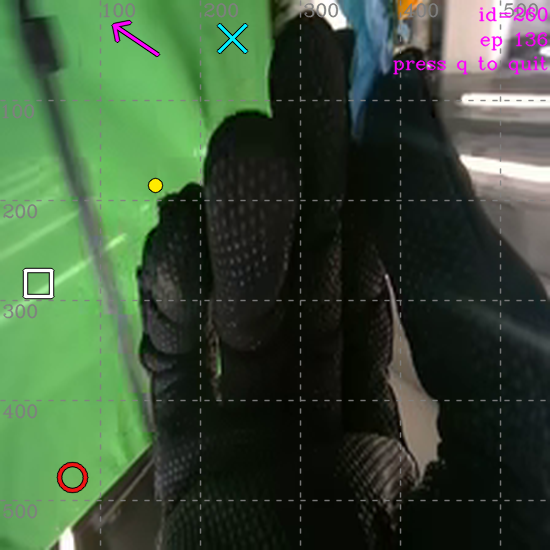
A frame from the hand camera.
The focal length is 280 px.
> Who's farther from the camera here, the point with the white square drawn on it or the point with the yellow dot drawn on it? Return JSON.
{"answer": "point with the yellow dot drawn on it"}
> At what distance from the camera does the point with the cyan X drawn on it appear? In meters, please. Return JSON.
{"answer_m": 1.248}
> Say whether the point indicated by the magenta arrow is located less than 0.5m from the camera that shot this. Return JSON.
{"answer": false}
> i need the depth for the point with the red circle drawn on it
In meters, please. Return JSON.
{"answer_m": 1.075}
